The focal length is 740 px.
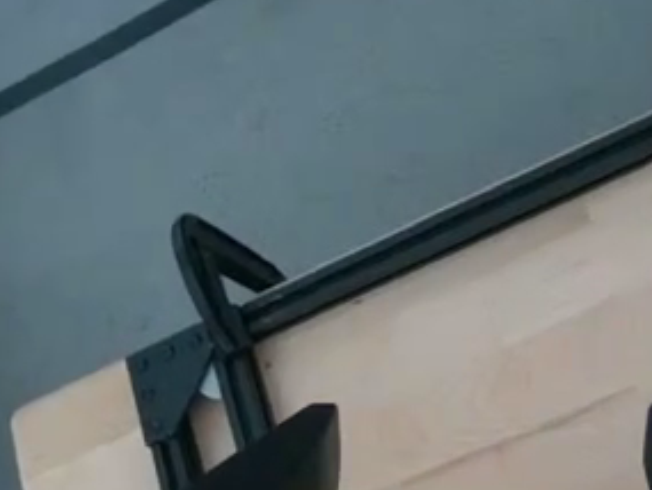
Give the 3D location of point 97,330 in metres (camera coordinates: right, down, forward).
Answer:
(-0.464, 0.181, 1.595)

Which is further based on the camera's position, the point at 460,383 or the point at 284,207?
the point at 284,207

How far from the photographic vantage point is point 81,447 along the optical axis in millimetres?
504

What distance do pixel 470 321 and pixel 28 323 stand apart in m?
1.445

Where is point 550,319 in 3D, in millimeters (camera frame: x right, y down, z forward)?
(127, 42, 406)

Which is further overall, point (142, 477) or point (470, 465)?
point (142, 477)

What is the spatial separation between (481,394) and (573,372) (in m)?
0.053

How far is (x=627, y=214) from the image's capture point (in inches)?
15.98

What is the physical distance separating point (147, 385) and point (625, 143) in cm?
32.0

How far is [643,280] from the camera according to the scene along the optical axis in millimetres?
391

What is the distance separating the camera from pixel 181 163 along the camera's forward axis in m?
1.645

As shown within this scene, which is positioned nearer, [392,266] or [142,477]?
[392,266]

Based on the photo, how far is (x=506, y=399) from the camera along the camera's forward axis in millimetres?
402

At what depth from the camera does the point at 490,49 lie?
1431 millimetres

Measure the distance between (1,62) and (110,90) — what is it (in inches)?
14.13

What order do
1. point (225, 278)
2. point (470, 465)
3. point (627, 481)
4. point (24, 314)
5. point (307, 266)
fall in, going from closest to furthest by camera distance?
point (627, 481)
point (470, 465)
point (225, 278)
point (307, 266)
point (24, 314)

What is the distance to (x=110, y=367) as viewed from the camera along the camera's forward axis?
51.7 cm

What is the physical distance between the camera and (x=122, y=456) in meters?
0.488

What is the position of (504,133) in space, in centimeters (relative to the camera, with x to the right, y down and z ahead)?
(33.2, -20.5, 136.3)

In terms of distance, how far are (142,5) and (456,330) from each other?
160.7 centimetres

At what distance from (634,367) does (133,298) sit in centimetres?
132.6

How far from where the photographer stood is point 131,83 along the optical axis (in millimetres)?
1773

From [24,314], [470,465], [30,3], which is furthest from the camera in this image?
[30,3]
